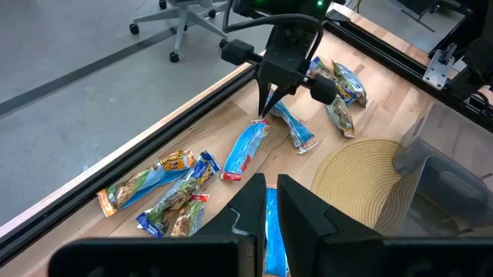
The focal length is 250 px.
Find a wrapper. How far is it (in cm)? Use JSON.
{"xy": [119, 195], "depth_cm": 31.1}
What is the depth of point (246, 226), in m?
0.062
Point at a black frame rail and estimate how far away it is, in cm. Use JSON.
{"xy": [18, 239], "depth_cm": 27.8}
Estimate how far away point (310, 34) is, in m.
0.348
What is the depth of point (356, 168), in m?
0.438
